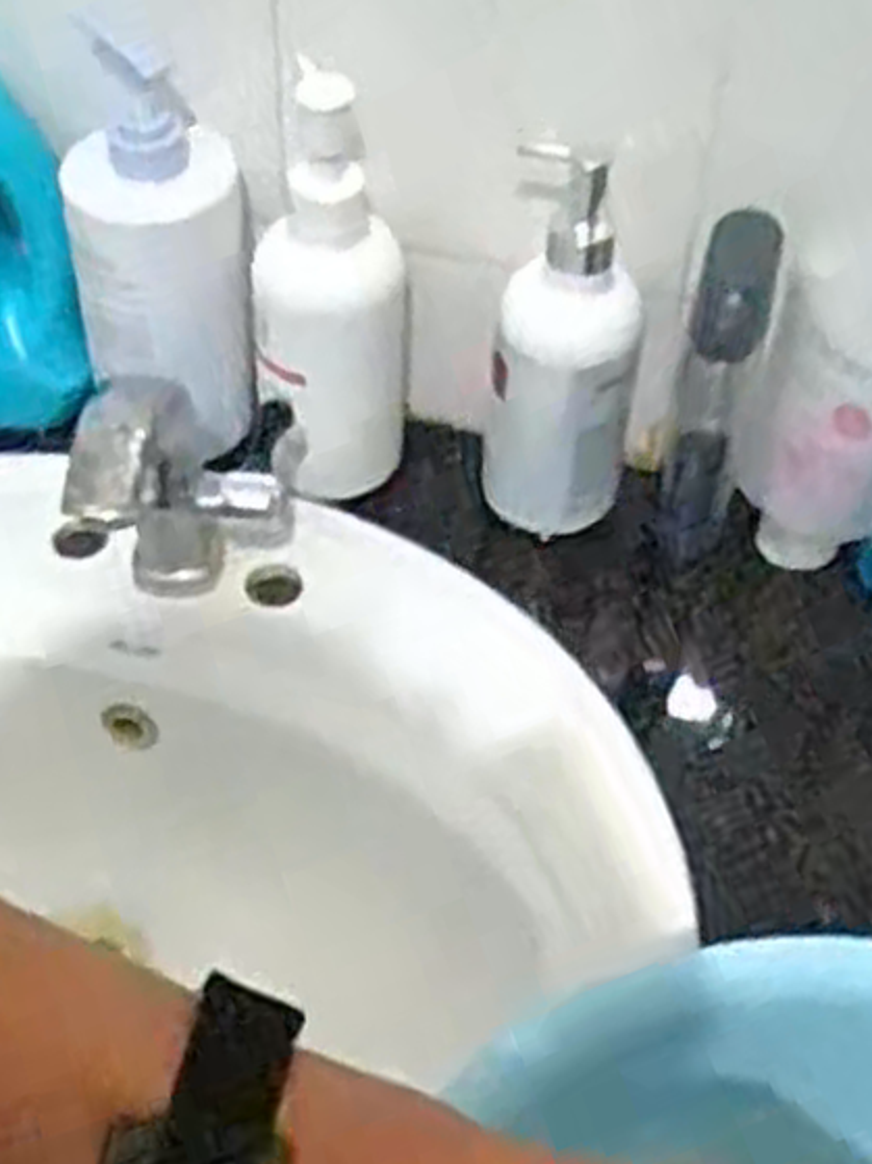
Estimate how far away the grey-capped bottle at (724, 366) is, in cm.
72.7
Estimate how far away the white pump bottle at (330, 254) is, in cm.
74.1
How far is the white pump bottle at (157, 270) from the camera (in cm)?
77.2
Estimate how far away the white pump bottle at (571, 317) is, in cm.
74.8
